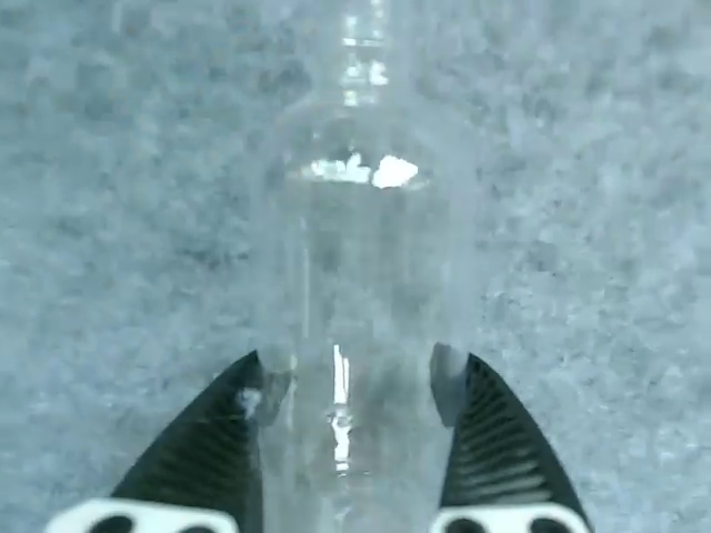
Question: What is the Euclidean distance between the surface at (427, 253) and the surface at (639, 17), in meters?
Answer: Looks like 0.065 m.

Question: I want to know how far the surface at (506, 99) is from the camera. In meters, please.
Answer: Roughly 0.108 m.

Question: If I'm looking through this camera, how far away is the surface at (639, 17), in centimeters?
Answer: Roughly 10.3 cm.

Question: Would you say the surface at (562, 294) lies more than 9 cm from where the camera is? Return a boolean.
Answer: True

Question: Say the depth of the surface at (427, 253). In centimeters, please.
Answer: Estimated at 11.3 cm.

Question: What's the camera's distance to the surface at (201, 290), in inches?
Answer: That's 4.8 in.

